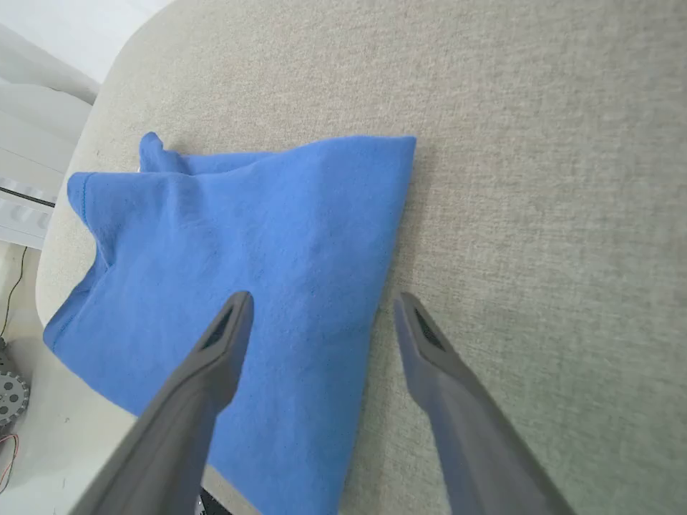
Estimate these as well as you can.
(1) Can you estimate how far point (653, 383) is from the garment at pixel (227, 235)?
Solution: 17.2cm
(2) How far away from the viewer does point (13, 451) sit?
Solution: 145.6cm
